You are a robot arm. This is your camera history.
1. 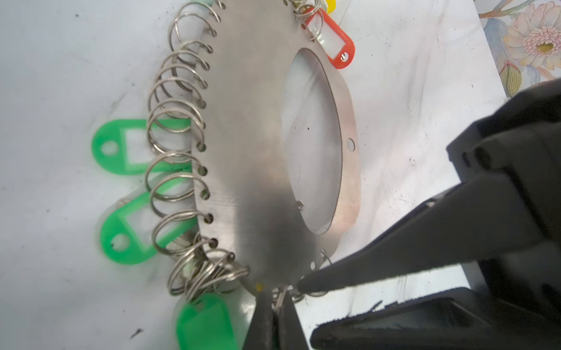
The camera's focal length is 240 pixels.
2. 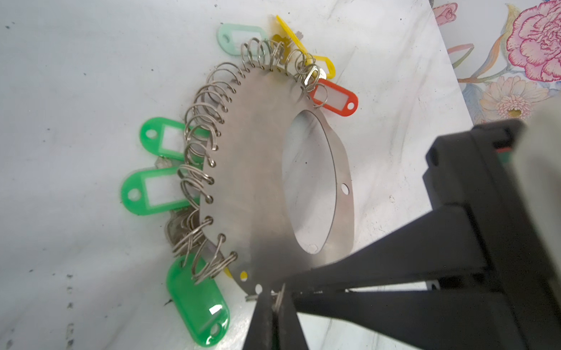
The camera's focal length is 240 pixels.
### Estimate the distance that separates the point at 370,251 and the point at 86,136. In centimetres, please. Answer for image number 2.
The segment joining the point at 370,251 and the point at 86,136 has a length of 13.9 centimetres.

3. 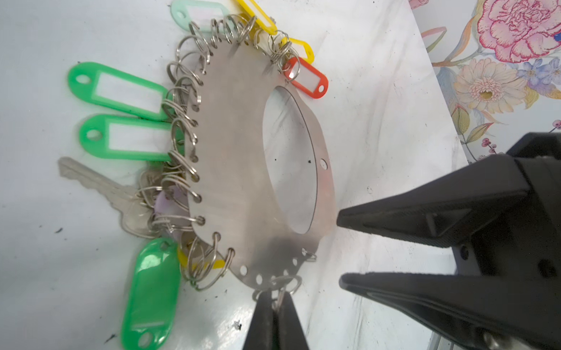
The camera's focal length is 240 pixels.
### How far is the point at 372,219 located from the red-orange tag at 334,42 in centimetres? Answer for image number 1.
In the real scene, the point at 372,219 and the red-orange tag at 334,42 are separated by 13.7 centimetres, point to point.

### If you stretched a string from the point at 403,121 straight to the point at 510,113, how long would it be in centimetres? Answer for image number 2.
The straight-line distance between the point at 403,121 and the point at 510,113 is 43.6 centimetres.

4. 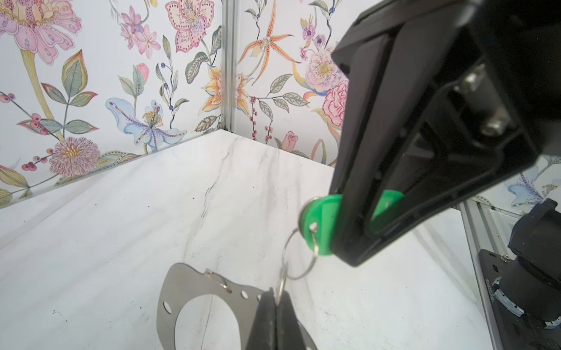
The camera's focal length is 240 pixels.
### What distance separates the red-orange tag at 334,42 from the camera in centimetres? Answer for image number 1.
Relative to the camera, the red-orange tag at 334,42 sits at a depth of 19.6 centimetres.

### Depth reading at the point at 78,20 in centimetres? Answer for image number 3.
The distance from the camera to the point at 78,20 is 12.1 centimetres.

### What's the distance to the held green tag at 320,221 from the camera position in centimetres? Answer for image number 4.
The depth of the held green tag at 320,221 is 9.0 centimetres.

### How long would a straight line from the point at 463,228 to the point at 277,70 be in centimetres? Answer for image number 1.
A string stretched from the point at 463,228 to the point at 277,70 would measure 12.2 centimetres.

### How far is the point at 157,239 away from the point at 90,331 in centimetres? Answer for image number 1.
Between the point at 157,239 and the point at 90,331, the distance is 3.5 centimetres.

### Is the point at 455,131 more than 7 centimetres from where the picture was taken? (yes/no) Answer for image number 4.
Yes

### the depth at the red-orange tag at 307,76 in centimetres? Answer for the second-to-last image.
Measured from the camera, the red-orange tag at 307,76 is 23.0 centimetres away.

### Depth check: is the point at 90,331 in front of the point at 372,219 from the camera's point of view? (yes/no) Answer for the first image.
Yes

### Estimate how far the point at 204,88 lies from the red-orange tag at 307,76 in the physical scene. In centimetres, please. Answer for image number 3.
The point at 204,88 lies at a distance from the red-orange tag at 307,76 of about 12.1 centimetres.

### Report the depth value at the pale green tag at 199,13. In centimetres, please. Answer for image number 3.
The range from the camera to the pale green tag at 199,13 is 17.1 centimetres.

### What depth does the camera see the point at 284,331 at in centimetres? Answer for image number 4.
The z-distance from the camera to the point at 284,331 is 7.3 centimetres.

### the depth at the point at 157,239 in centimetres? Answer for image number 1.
Along the camera's viewing axis, the point at 157,239 is 10.2 centimetres out.

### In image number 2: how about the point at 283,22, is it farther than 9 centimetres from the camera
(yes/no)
Yes

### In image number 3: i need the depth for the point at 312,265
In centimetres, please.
From where the picture was taken, the point at 312,265 is about 19.0 centimetres away.

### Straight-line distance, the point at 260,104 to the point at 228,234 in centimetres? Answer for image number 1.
The direct distance between the point at 260,104 and the point at 228,234 works out to 7.0 centimetres.

